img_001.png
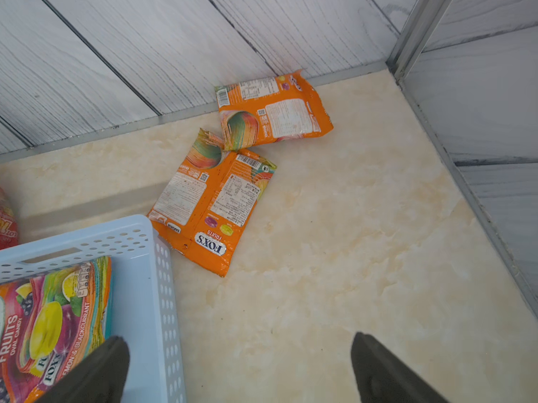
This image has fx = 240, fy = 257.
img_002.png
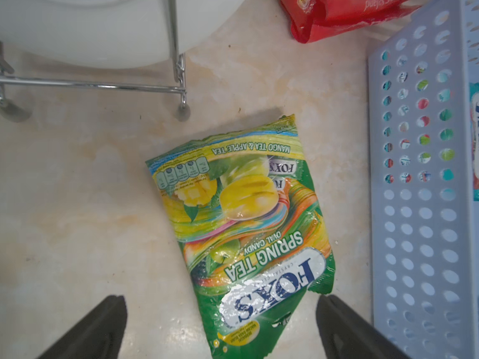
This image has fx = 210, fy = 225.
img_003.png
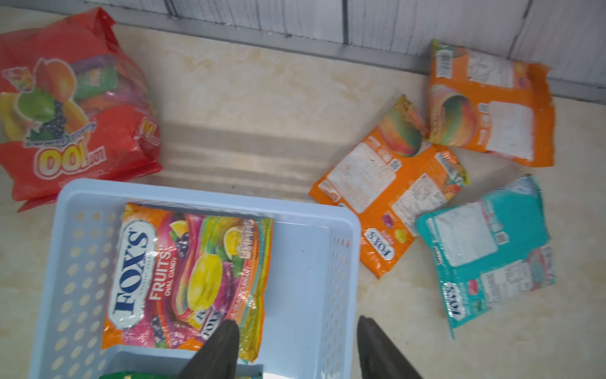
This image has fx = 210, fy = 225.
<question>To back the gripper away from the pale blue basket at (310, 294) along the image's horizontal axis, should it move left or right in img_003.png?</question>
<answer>Left</answer>
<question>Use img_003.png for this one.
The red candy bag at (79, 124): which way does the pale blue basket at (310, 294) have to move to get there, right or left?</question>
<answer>Left</answer>
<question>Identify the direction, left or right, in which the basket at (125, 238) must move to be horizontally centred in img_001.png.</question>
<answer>Right</answer>
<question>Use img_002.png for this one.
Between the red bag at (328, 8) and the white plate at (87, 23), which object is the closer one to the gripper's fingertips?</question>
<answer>The white plate</answer>
